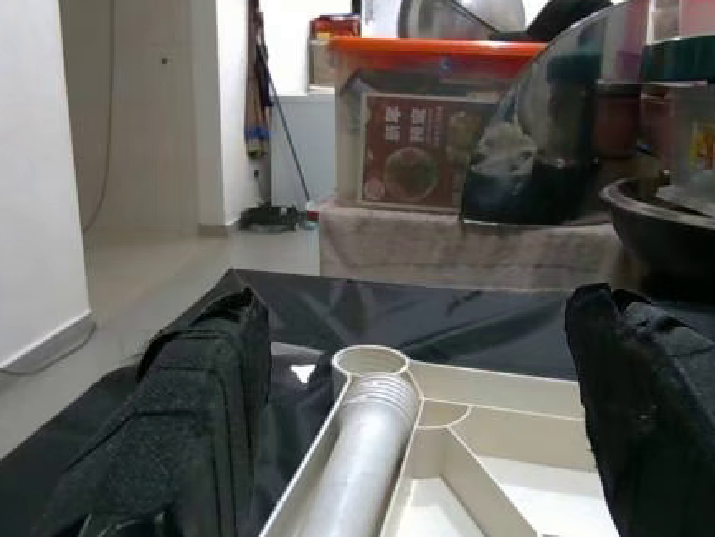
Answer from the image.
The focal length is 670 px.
Depth to the spot at 522,85, please. -> 101.1 cm
Which is nearest the camera out of the spot at 568,147 and the spot at 616,509? -> The spot at 616,509
Can you estimate how far the spot at 572,142 is from the spot at 522,85? -> 12.4 cm
Report the depth value at the spot at 712,488. -> 6.5 cm
The spot at 608,484 or the spot at 625,75: which one is farther away from the camera? -> The spot at 625,75
Measure how far the spot at 625,75 and the spot at 616,509 are from each other. -> 109.2 cm
Would you say the spot at 572,142 sits under 47 cm away from the camera? -> No
